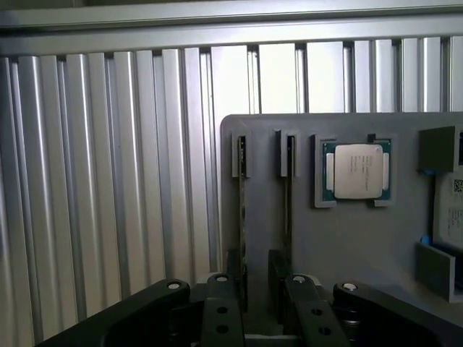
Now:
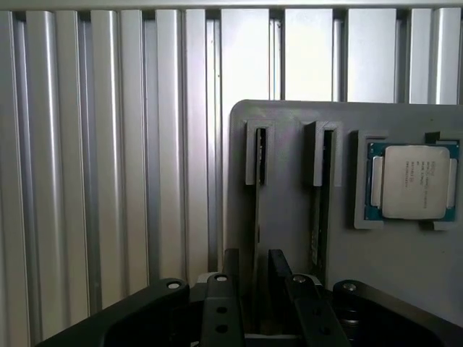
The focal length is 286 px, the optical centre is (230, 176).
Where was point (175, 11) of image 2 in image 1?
[176, 50]
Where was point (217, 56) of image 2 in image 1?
[209, 81]
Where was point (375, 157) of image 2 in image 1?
[328, 154]
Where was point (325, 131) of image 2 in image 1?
[288, 137]
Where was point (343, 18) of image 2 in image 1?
[304, 48]
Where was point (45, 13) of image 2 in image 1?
[81, 55]
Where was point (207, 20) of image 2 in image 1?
[200, 54]
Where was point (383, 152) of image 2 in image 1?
[333, 150]
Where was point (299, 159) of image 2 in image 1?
[273, 157]
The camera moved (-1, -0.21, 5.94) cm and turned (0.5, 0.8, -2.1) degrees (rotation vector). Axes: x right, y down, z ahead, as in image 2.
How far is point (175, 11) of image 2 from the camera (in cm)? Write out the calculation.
Match in image 1: (176, 50)
Lens distortion: small
Corrected for the turn = (176, 50) rotated by (-0.5, -0.8, 2.1) degrees = (177, 51)
Parallax in y = 51 - 11 = 40 px
Pixels from centre = 51 - 176 = -125 px
Depth = (focal length * move down - pixels from centre * move ahead) / parallax = (286 * (-0.21) - (-125) * 5.94) / 40 = (-60.06 - (-742.5)) / 40 = 682.44 / 40 = 17.1 cm
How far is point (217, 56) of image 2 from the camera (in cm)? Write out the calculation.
Match in image 1: (209, 81)
Lens distortion: small
Corrected for the turn = (209, 81) rotated by (-0.5, -0.8, 2.1) degrees = (208, 83)
Parallax in y = 83 - 56 = 27 px
Pixels from centre = 83 - 176 = -93 px
Depth = (focal length * move down - pixels from centre * move ahead) / parallax = (286 * (-0.21) - (-93) * 5.94) / 27 = (-60.06 - (-552.42)) / 27 = 492.36 / 27 = 18.2 cm
